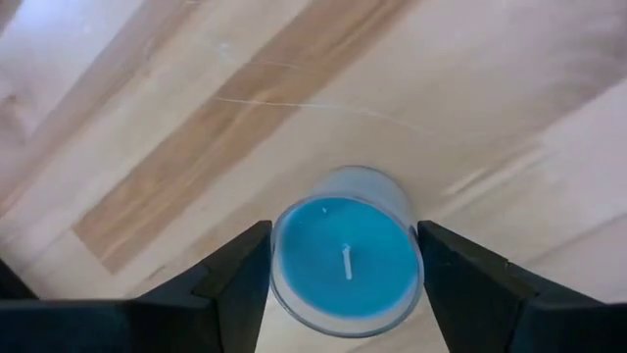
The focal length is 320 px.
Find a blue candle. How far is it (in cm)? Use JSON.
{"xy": [349, 258], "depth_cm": 10.1}
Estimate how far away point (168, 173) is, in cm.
14.7
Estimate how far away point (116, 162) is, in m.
0.150
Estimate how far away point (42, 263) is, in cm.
17.6
